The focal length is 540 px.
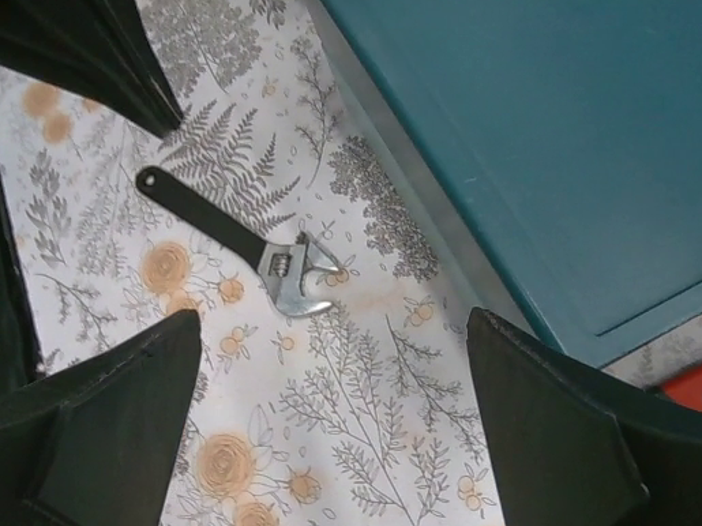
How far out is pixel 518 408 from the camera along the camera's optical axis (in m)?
0.109

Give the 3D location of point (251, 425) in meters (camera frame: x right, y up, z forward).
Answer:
(-0.065, -0.106, 0.350)

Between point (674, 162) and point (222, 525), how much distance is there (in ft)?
1.040

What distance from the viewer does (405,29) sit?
0.216 meters

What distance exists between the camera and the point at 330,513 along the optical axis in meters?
0.327

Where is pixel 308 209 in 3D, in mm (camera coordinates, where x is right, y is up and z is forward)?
(-30, 39, 382)

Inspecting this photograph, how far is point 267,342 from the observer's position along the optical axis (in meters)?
0.363

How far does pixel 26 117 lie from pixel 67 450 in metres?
0.480

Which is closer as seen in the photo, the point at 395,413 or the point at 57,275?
the point at 395,413

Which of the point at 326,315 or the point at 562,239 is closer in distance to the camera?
the point at 562,239

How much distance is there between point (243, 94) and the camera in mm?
420

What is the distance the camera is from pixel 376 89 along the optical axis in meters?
0.216

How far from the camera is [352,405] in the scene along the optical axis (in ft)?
1.120

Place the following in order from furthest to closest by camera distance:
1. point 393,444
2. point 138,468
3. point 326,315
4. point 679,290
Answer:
point 326,315 → point 393,444 → point 679,290 → point 138,468

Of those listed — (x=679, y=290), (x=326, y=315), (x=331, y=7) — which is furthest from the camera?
(x=326, y=315)

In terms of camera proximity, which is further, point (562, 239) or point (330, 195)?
point (330, 195)

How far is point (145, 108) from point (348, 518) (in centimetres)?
25.7

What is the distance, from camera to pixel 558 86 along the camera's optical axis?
0.198 m

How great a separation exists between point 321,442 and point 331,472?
19mm

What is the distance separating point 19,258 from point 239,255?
0.624 feet

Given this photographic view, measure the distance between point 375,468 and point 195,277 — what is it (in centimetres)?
18.1

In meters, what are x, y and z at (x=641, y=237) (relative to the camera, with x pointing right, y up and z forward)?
(0.096, 0.008, 0.178)

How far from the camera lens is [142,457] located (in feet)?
0.344
